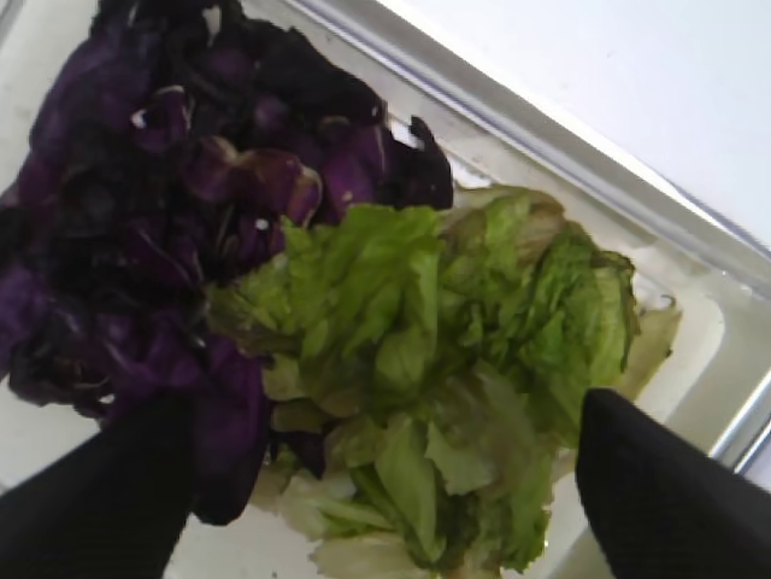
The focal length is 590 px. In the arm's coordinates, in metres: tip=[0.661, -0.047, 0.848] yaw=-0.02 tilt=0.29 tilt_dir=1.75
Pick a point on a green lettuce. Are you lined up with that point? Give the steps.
Green lettuce: pixel (405, 326)
Going straight down, the gripper lands at: (393, 394)
Gap right in the image ≈ 0.003 m
Gap up in the image ≈ 0.018 m
Image right, in the arm's axes = (cos(yaw), sin(yaw)) = (cos(-0.02), sin(-0.02)) = (1.000, -0.020)
Image up, in the arm's axes = (-sin(yaw), cos(yaw)) = (0.020, 1.000)
Move = gap right · image right + gap up · image up = 0.003 · (1.000, -0.020) + 0.018 · (0.020, 1.000) = (0.003, 0.018) m
New position = tip + move = (0.661, -0.047) + (0.003, 0.018) = (0.664, -0.029) m
Distance to move = √(0.003² + 0.018²) = 0.018 m
Lined up (within 0.02 m)? 0.018 < 0.02, so yes
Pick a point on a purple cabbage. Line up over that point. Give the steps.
Purple cabbage: pixel (157, 182)
Going straight down, the gripper lands at: (393, 394)
Gap right in the image ≈ -0.064 m
Gap up in the image ≈ 0.052 m
Image right, in the arm's axes = (cos(yaw), sin(yaw)) = (cos(-0.02), sin(-0.02)) = (1.000, -0.020)
Image up, in the arm's axes = (-sin(yaw), cos(yaw)) = (0.020, 1.000)
Move = gap right · image right + gap up · image up = -0.064 · (1.000, -0.020) + 0.052 · (0.020, 1.000) = (-0.063, 0.053) m
New position = tip + move = (0.661, -0.047) + (-0.063, 0.053) = (0.598, 0.006) m
Distance to move = √((-0.063)² + 0.053²) = 0.082 m
Lined up before the move (within 0.02 m)? 0.082 ≥ 0.02, so no
